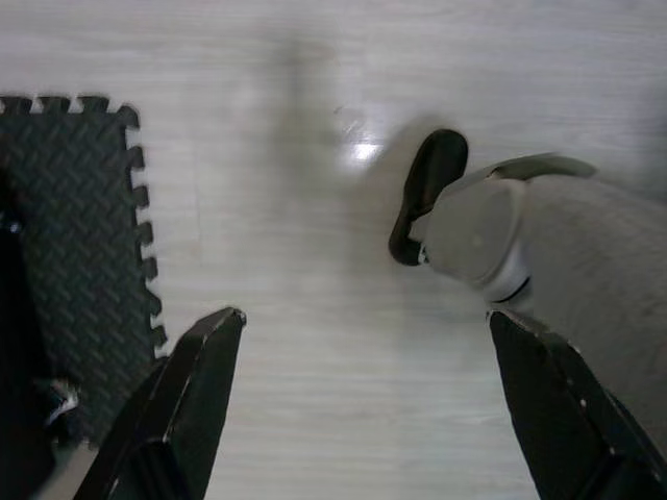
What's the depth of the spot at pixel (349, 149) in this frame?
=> 22.0 inches
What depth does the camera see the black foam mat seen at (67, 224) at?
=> 21.9 inches
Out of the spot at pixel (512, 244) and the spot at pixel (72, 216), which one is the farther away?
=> the spot at pixel (72, 216)
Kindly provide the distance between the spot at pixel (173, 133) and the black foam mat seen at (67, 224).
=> 7.3 inches
